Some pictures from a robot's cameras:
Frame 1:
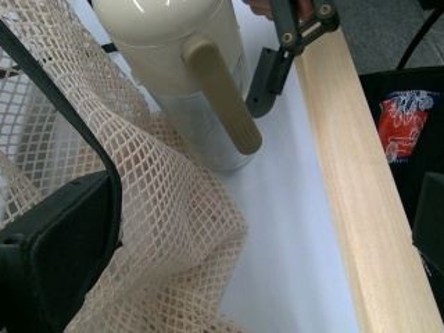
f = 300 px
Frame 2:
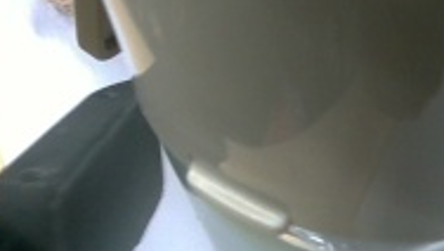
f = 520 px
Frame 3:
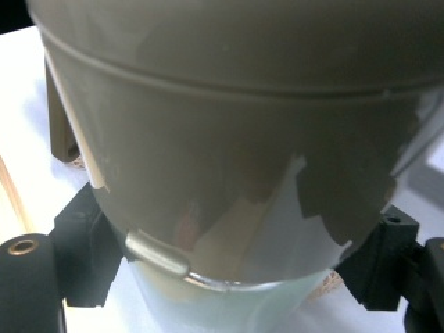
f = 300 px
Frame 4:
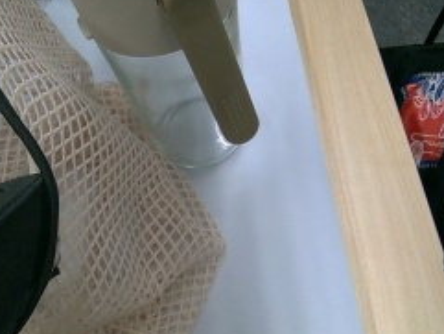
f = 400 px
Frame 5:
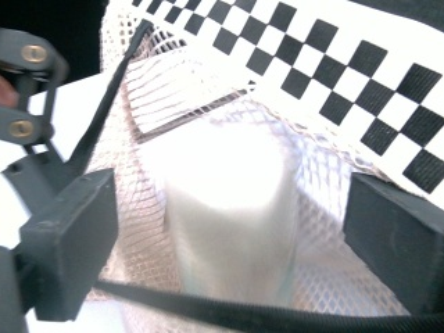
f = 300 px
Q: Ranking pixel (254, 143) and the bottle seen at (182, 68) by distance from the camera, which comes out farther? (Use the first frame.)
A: Pixel (254, 143)
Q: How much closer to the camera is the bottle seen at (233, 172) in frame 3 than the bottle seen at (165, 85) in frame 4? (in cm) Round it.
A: 11 centimetres
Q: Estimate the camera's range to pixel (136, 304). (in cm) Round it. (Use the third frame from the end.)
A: About 19 centimetres
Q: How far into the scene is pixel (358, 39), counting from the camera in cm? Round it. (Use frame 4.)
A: About 29 centimetres
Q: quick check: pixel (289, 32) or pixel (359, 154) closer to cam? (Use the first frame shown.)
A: Pixel (289, 32)
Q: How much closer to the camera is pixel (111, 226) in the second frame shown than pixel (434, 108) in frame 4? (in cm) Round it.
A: 27 centimetres
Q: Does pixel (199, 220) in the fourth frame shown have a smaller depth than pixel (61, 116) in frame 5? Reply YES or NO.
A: YES
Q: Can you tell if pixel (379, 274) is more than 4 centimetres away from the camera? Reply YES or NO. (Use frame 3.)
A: YES
